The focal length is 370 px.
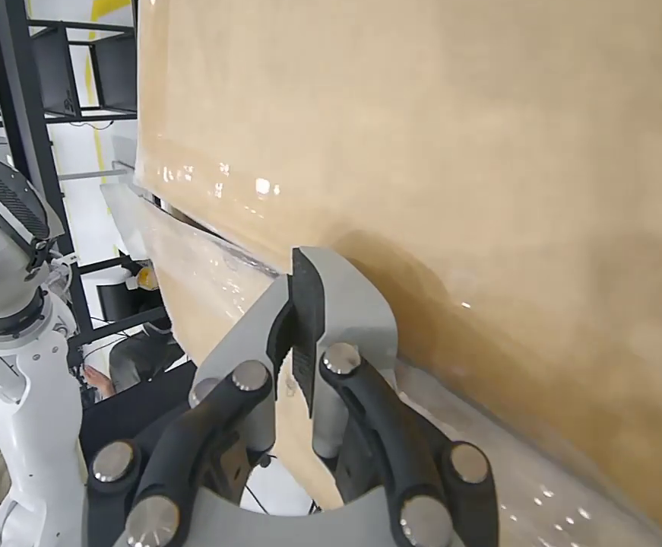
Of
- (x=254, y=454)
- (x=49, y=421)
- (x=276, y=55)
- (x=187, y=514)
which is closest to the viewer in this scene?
(x=187, y=514)

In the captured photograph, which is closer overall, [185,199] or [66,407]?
[185,199]

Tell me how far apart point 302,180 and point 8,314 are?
292 millimetres

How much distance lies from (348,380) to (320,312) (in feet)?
0.07

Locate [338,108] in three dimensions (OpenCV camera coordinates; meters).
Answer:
(0.002, -0.050, 0.111)

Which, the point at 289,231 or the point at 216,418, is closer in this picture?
the point at 216,418

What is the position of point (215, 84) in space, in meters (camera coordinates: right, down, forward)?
(-0.048, -0.076, 0.142)

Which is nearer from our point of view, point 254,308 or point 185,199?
point 254,308

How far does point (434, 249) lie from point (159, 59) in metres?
0.16

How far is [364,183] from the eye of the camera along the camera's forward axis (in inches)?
4.44

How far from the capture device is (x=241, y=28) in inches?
4.95

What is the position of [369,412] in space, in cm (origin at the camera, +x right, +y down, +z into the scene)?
(0.7, 2.7, 7.2)

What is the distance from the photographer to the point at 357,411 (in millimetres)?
73

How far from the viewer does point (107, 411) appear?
2.427 feet

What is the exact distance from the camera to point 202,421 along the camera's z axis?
0.07m

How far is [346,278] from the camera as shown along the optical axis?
99mm

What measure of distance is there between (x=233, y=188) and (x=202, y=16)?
0.07 m

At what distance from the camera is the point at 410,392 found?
0.415ft

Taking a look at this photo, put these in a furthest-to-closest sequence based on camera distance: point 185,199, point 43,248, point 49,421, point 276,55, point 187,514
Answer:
point 49,421
point 43,248
point 185,199
point 276,55
point 187,514

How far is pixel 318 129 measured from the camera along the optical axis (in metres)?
0.12

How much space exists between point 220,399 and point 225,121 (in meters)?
0.11

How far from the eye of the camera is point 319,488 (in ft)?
0.60

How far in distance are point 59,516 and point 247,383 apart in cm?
53.6
